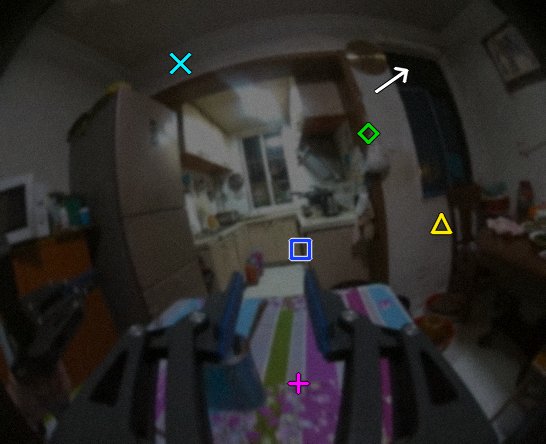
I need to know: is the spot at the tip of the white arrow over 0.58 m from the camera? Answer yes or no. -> yes
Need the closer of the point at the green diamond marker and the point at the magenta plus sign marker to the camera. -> the point at the magenta plus sign marker
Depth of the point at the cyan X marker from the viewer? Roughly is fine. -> 1.2 m
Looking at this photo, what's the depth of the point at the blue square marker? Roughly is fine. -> 3.1 m
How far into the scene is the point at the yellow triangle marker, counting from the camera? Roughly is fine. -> 1.3 m
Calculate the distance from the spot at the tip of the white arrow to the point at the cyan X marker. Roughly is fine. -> 2.0 m
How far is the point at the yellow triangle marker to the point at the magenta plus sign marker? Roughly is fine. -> 1.6 m
